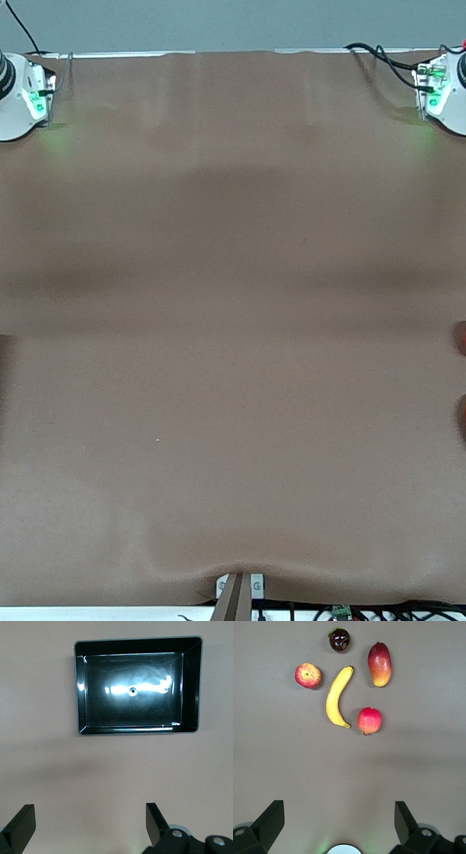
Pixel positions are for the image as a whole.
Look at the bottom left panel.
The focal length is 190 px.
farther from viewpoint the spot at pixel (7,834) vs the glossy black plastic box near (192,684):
the glossy black plastic box near (192,684)
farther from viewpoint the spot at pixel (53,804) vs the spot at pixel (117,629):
the spot at pixel (53,804)
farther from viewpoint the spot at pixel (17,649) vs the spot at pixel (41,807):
the spot at pixel (41,807)
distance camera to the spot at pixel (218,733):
613 millimeters
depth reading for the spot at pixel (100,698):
585 millimeters
